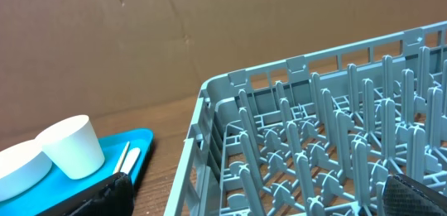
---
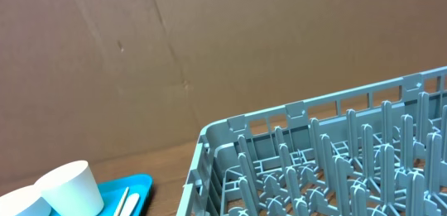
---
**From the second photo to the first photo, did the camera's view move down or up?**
down

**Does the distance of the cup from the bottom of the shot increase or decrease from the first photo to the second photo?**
decrease

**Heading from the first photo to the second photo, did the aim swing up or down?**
up

